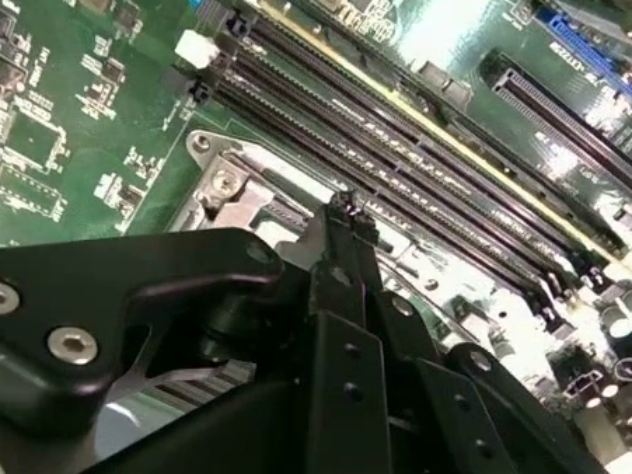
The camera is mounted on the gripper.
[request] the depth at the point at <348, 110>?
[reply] Estimated at 16.8 cm.
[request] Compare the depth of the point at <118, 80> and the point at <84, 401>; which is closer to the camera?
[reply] The point at <84, 401> is the nearer one.
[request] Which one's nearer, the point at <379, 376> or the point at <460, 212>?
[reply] Pretty sure it's the point at <379, 376>.
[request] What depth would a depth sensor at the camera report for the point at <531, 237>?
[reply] About 19.0 cm.
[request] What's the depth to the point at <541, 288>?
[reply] Around 19.8 cm.
